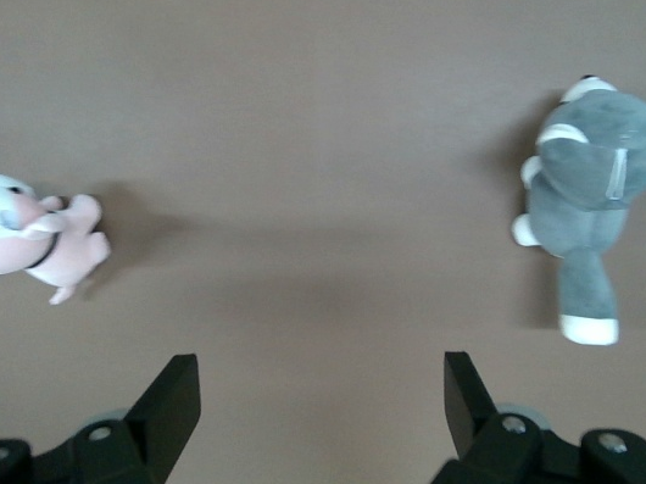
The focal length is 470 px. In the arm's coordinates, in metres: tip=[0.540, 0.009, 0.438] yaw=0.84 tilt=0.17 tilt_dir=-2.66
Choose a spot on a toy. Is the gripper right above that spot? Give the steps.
Toy: at (606, 145)
Where the gripper would land: (395, 219)
Gap right in the picture ≈ 0.199 m
Gap up in the picture ≈ 0.085 m
Picture right, in the arm's axes = (cos(yaw), sin(yaw)) = (cos(0.84), sin(0.84)) = (0.667, 0.745)
Picture up, in the arm's axes = (-sin(yaw), cos(yaw)) = (-0.745, 0.667)
Move = gap right * picture right + gap up * picture up = 0.199 * (0.667, 0.745) + 0.085 * (-0.745, 0.667) = (0.069, 0.205) m
New position = tip + move = (0.540, 0.009) + (0.069, 0.205) = (0.609, 0.214) m
Length of the move = sqrt(0.069^2 + 0.205^2) = 0.216 m
Lined up (within 0.02 m)? 0.216 >= 0.02, so no
